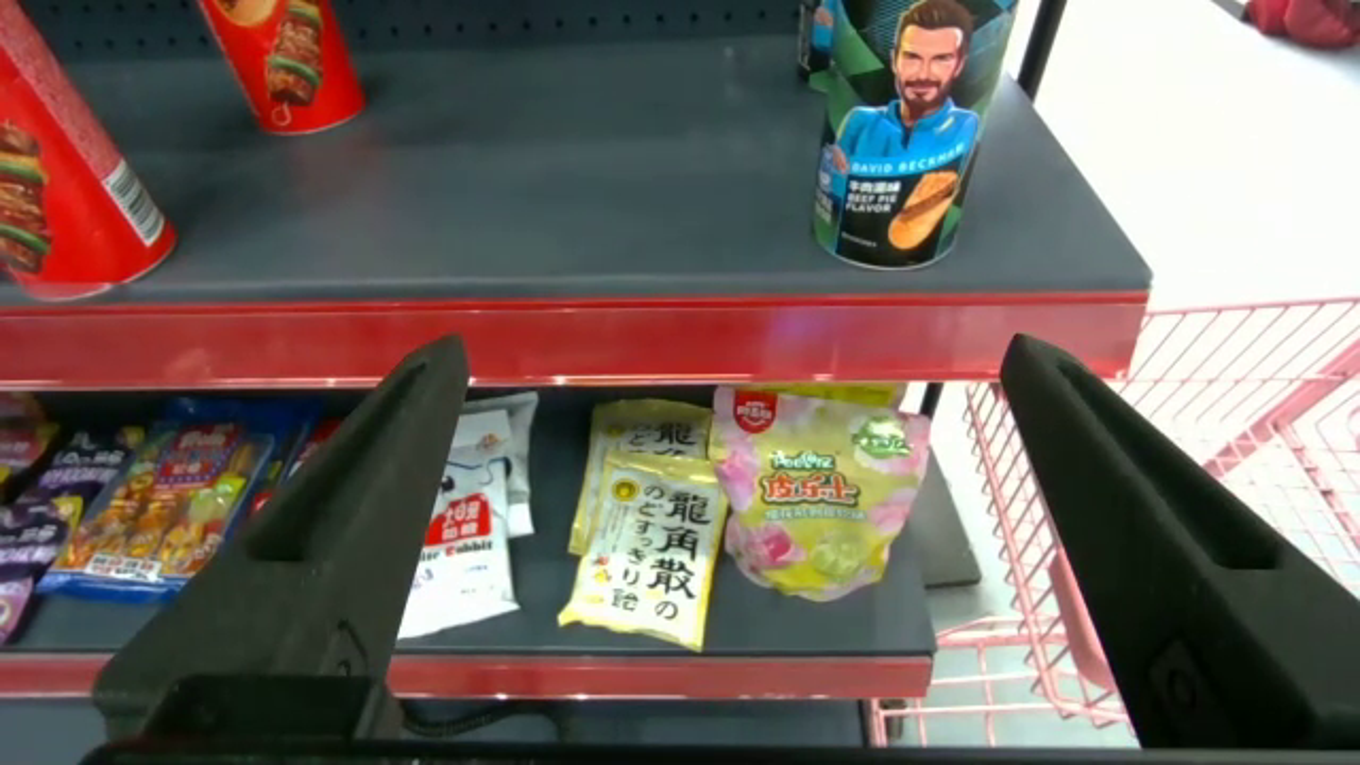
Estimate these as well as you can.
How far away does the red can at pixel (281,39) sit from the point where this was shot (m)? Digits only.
0.392
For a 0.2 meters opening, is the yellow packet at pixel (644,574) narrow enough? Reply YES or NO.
YES
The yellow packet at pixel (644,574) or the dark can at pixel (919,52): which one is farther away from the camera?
yellow packet
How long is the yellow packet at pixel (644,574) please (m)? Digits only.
0.183
